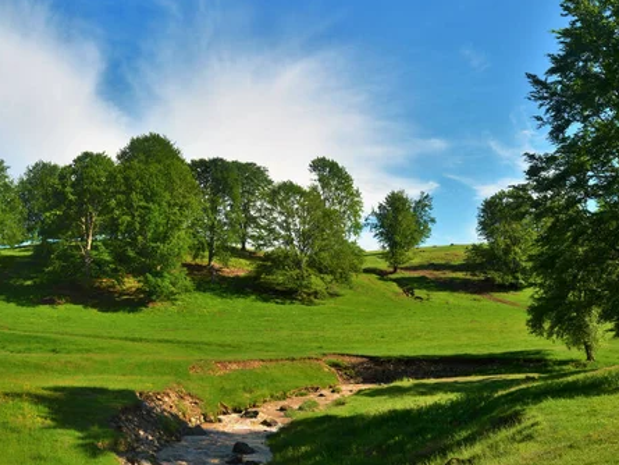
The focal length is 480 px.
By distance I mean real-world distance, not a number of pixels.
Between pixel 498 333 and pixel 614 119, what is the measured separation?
151 ft

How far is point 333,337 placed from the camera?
58450 millimetres

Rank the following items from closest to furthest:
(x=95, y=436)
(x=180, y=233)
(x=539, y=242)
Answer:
(x=95, y=436)
(x=539, y=242)
(x=180, y=233)

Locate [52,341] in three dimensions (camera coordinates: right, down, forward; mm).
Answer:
(-22802, 9748, 45138)

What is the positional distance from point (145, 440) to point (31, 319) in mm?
39435

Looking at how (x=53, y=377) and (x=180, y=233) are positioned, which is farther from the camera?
(x=180, y=233)

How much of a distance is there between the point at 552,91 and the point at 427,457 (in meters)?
20.0

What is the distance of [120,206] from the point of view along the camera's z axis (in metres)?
72.8

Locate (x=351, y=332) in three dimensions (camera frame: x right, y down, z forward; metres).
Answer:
(5.45, 12.78, 61.88)

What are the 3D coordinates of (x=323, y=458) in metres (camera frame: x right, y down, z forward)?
(0.65, 9.97, 21.34)

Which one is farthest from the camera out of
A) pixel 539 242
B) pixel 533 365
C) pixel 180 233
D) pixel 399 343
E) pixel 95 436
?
pixel 180 233

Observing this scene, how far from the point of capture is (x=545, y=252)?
26.5 meters

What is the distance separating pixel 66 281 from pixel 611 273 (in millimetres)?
70336

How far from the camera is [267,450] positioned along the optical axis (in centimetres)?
2539

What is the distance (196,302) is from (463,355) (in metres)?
38.7

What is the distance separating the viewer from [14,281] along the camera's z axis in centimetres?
7050

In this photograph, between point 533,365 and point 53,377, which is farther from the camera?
point 533,365

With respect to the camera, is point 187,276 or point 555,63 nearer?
point 555,63

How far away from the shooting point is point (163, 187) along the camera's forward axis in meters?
74.5

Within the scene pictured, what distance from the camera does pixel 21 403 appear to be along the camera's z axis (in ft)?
75.3

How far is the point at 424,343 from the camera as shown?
186ft

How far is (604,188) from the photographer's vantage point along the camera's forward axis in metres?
22.6

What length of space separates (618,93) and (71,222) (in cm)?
7242
